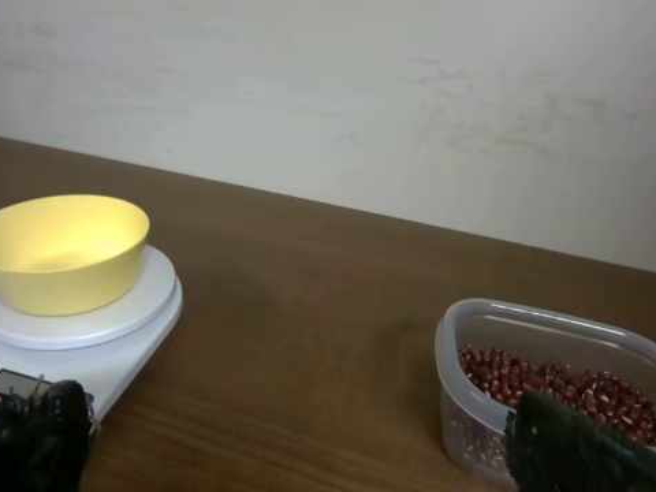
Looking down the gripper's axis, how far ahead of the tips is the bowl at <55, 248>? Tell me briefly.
Approx. 26.0 centimeters.
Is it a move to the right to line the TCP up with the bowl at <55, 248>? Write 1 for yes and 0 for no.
0
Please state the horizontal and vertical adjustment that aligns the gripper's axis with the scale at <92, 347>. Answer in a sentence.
The gripper should go 14.8 centimeters to the left and 12.0 centimeters down.
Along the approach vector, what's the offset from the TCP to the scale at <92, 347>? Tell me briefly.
17.5 centimeters from the fingertips.
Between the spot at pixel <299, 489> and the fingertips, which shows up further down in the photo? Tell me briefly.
In the photo, the spot at pixel <299, 489> appears further down.
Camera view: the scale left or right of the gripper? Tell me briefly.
Left, judging by the image.
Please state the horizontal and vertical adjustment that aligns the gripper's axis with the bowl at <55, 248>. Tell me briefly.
Move 21.0 centimeters to the left and 8.4 centimeters down.
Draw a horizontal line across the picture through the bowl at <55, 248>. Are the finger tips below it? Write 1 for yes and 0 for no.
1.
